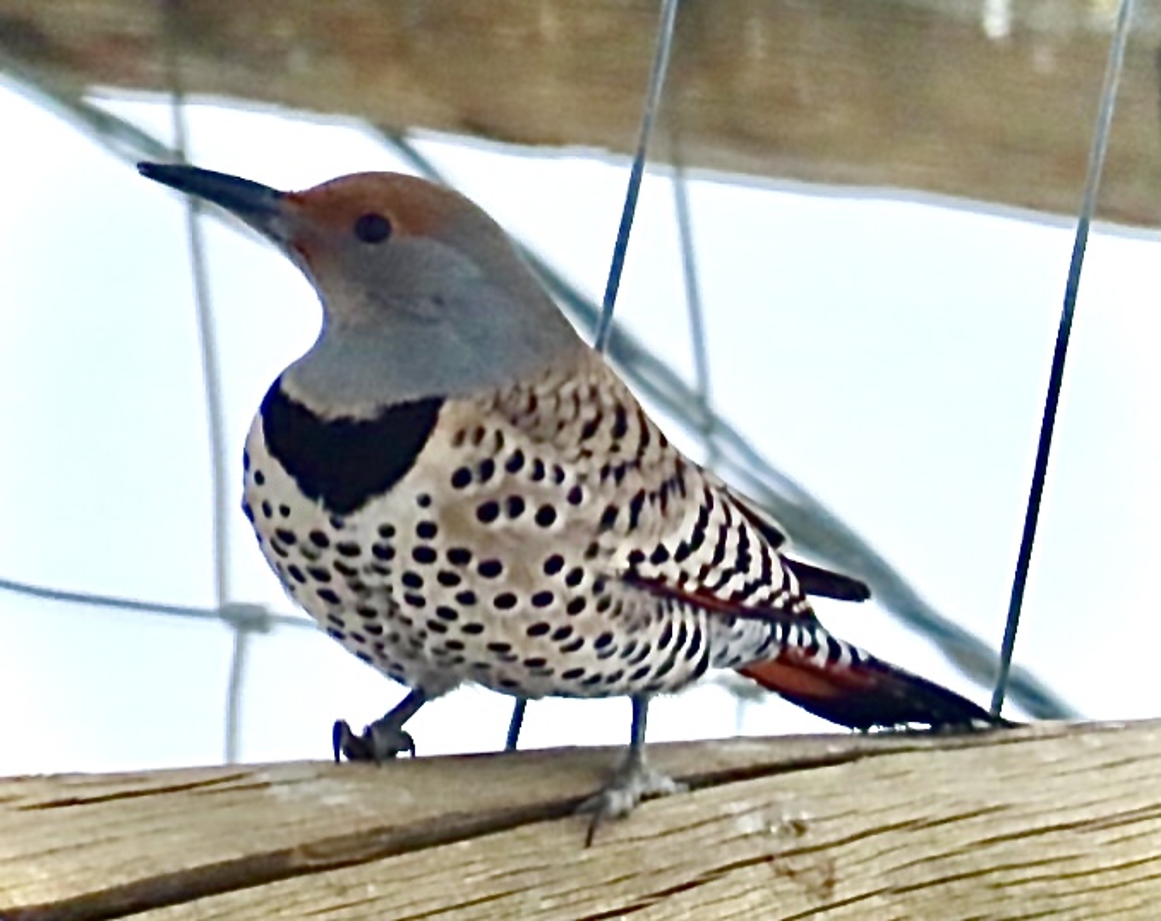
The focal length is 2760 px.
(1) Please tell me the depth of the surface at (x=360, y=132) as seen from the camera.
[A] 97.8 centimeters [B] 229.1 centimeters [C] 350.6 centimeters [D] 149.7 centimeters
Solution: [A] 97.8 centimeters
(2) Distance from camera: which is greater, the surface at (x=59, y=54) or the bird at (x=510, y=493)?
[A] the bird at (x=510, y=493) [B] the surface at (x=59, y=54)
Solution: [B] the surface at (x=59, y=54)
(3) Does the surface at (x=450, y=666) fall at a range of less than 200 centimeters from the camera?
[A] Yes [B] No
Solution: [A] Yes
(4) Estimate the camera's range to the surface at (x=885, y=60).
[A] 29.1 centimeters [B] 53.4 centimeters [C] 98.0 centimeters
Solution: [C] 98.0 centimeters
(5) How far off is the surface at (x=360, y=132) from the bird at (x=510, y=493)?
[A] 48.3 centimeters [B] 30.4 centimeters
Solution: [B] 30.4 centimeters
